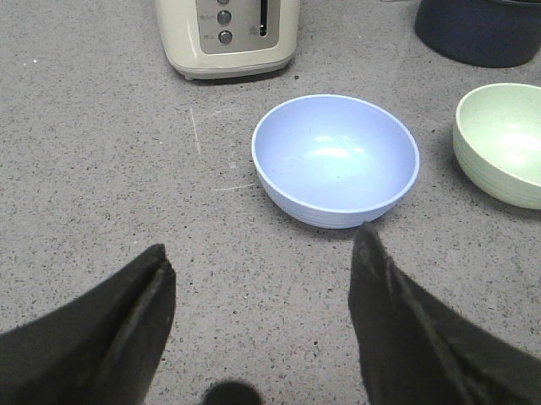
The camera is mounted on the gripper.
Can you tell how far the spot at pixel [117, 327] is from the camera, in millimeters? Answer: The depth is 74 millimeters.
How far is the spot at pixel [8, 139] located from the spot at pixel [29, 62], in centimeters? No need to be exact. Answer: That's roughly 13 centimeters.
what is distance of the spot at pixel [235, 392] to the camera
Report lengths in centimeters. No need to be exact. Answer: It's roughly 27 centimeters from the lens.
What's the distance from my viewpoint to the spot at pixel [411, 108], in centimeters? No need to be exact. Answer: Roughly 45 centimeters from the viewpoint.
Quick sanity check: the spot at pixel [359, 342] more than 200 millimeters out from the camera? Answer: No
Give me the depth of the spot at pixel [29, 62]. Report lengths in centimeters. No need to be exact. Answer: 49 centimeters, roughly.
